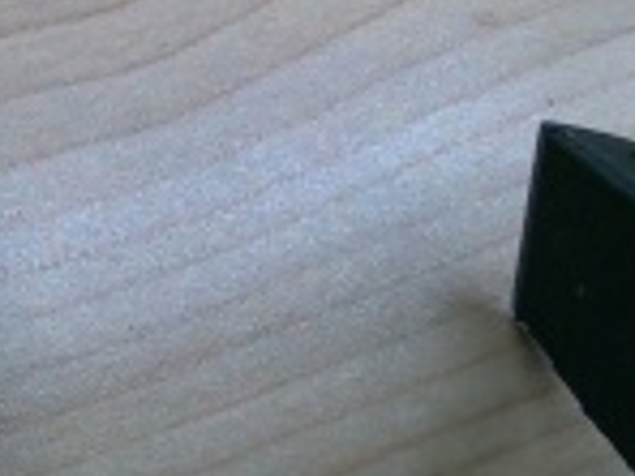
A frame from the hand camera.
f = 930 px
> Tell me how far into the scene pixel (448, 426) sits, measured from the camera.
1: 2.5 in
2: 14.1 in
3: 7.9 in
4: 4.5 in
4
> Camera-to-pixel (203, 122) range?
1: 7.6 in
2: 3.0 in
3: 1.9 in
4: 4.8 in
4
> Estimate the camera's range to pixel (469, 79).
1: 2.6 in
2: 5.2 in
3: 7.4 in
4: 3.7 in
2
> From where this photo was taken, how far away is pixel (96, 2)?
1: 0.7 in
2: 4.9 in
3: 2.6 in
4: 1.4 in
2
> What's farther from the viewpoint: pixel (547, 23) or pixel (186, 182)?
1: pixel (547, 23)
2: pixel (186, 182)
1
> I'm checking: pixel (353, 40) further than 3 in from the camera?
1: No
2: Yes
2
